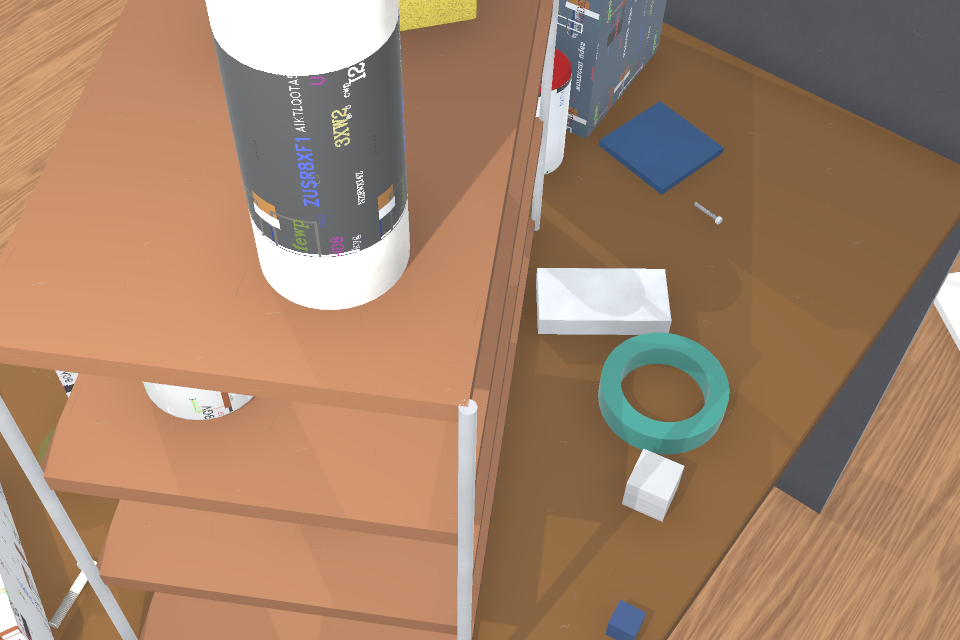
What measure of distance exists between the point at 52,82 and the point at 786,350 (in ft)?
5.685

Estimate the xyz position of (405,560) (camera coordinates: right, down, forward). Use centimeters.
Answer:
(-4.9, 15.9, 78.3)

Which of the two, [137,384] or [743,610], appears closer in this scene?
[137,384]

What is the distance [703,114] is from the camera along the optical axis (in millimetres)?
1250

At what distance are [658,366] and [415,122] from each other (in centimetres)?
46.9

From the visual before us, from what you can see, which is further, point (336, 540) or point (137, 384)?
point (336, 540)

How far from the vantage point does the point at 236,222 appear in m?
0.612

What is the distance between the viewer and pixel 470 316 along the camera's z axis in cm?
57.8

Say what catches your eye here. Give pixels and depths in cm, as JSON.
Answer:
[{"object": "cube", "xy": [652, 484], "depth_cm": 94.5}, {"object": "block", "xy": [625, 622], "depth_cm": 89.0}]

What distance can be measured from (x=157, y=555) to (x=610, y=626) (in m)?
0.338

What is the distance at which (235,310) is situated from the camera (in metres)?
0.578

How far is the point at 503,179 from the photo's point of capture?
0.633 meters

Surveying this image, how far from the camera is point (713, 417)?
0.997 meters

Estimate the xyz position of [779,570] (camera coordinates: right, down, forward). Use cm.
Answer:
(43.5, 36.3, 172.2)

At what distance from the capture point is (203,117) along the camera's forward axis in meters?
0.657

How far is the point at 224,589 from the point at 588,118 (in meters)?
0.636

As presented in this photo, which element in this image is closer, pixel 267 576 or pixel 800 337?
pixel 267 576

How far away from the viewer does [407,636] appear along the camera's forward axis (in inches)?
34.96
